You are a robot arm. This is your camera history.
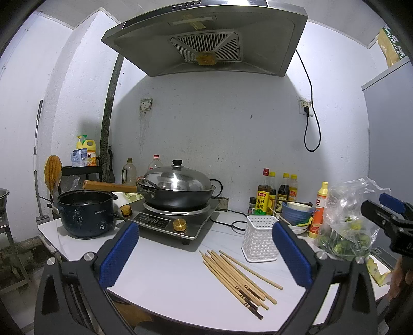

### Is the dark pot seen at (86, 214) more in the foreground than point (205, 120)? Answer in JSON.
{"value": true}

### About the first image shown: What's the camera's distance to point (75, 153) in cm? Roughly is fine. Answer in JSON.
{"value_cm": 74}

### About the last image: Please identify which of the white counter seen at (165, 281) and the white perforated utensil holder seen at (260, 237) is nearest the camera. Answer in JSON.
{"value": "white counter"}

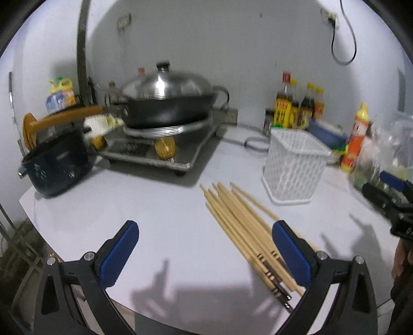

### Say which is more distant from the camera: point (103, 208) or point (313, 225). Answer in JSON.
{"value": "point (103, 208)"}

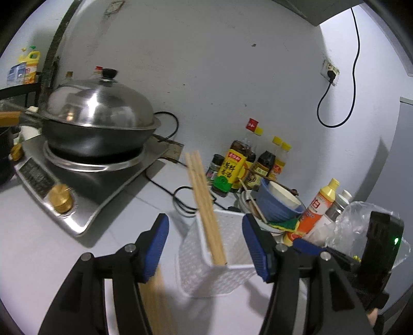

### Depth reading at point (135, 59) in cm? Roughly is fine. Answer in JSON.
{"value_cm": 45}

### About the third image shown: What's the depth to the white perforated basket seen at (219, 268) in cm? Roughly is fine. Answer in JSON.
{"value_cm": 15}

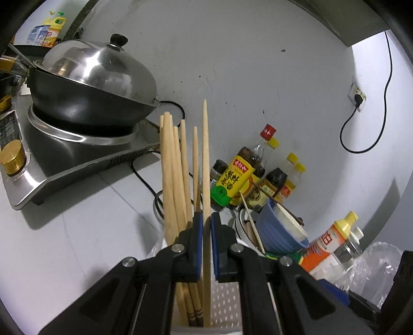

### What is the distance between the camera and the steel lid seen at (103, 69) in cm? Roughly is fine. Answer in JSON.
{"value_cm": 16}

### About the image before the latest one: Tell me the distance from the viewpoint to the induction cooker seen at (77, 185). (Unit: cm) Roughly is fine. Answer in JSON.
{"value_cm": 20}

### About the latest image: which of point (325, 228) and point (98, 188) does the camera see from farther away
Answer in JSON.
{"value": "point (325, 228)"}

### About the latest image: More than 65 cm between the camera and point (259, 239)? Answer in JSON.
{"value": false}

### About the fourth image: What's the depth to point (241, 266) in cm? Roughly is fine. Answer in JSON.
{"value_cm": 7}

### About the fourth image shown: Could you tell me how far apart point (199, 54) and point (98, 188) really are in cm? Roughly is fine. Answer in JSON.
{"value_cm": 49}

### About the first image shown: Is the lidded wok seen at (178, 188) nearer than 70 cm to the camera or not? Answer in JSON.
{"value": true}

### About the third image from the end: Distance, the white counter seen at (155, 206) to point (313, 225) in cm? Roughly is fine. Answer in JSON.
{"value_cm": 30}

